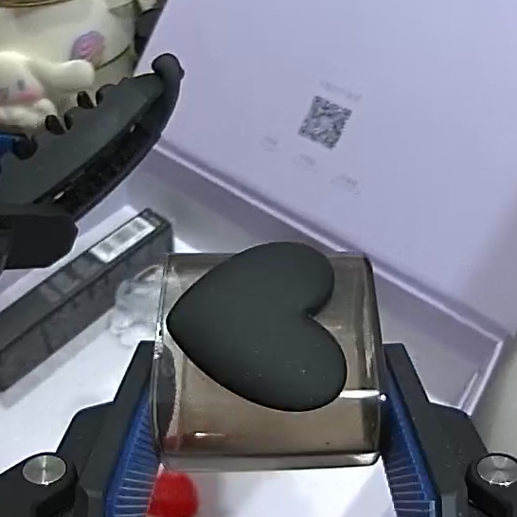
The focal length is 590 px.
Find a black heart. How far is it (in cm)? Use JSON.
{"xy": [244, 324], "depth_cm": 10.2}
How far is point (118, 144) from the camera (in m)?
0.162
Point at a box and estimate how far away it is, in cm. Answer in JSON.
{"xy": [407, 20], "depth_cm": 23.5}
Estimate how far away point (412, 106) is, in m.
0.233
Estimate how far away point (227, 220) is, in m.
0.282
